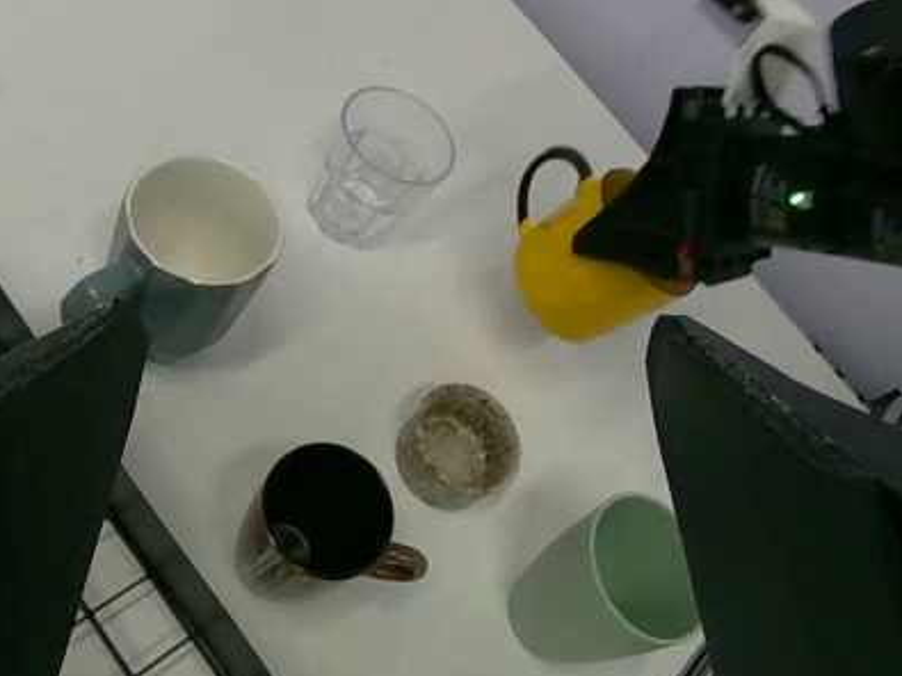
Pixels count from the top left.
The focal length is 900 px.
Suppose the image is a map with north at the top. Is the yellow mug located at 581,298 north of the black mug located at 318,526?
yes

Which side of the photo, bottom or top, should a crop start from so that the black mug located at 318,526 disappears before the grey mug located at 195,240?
bottom

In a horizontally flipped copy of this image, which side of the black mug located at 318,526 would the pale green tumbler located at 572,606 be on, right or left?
left

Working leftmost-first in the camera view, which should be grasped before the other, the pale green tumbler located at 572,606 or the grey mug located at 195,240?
the grey mug

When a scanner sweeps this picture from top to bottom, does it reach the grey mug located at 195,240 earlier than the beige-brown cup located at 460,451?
yes

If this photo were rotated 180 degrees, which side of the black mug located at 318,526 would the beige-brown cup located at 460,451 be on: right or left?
left

